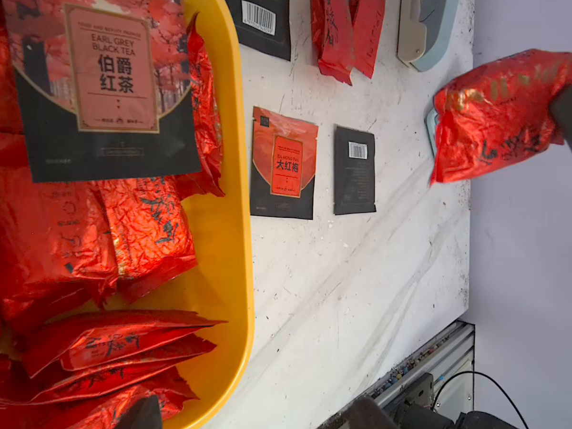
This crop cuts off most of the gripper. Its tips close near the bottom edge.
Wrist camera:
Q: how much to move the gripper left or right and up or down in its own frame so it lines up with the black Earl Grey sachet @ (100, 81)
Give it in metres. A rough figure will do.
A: left: 0.07 m; up: 0.08 m
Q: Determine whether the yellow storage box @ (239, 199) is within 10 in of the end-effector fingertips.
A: yes
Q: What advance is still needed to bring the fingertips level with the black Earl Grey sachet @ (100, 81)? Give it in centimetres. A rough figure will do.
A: 10 cm
